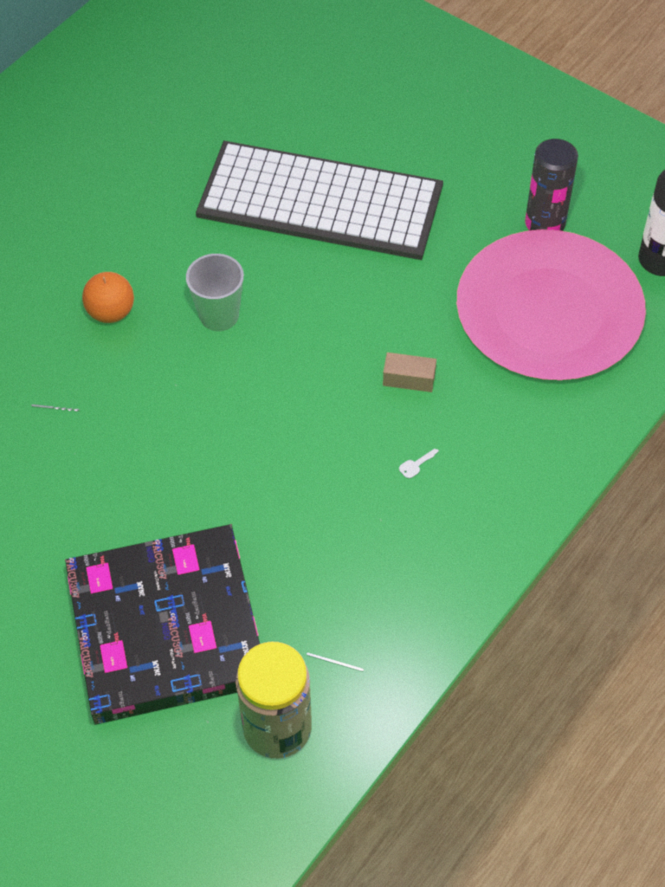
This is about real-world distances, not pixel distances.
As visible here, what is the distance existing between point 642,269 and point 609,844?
1003 millimetres

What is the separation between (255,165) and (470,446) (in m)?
0.503

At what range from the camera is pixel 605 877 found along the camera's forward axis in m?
2.453

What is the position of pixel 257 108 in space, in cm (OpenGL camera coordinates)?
(-10.3, 45.9, -212.5)

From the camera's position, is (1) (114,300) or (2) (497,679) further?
(2) (497,679)

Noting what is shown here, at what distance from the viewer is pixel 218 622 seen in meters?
1.677

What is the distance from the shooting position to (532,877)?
2.454 metres

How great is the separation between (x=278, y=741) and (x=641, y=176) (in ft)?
3.066

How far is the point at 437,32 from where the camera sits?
86.70 inches

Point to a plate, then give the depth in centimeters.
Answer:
(551,304), 193.7 centimeters

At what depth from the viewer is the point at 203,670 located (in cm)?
164.7

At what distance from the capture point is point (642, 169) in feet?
6.764

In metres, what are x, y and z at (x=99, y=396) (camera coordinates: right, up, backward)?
(-0.282, 0.057, -1.873)

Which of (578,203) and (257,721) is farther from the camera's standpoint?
(578,203)

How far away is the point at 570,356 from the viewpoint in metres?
1.891

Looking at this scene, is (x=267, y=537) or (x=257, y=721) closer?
(x=257, y=721)

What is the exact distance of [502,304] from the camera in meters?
1.938

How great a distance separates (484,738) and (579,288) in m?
0.931
